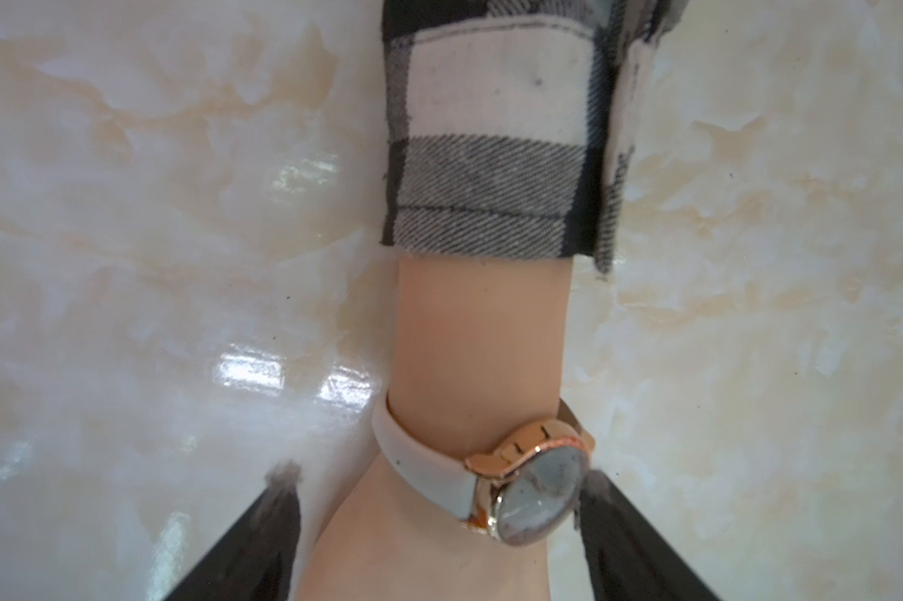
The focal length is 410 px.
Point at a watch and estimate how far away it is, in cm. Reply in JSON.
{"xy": [511, 488], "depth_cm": 8.8}
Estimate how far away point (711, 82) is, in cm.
13.6
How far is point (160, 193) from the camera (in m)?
0.114
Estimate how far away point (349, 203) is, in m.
0.123
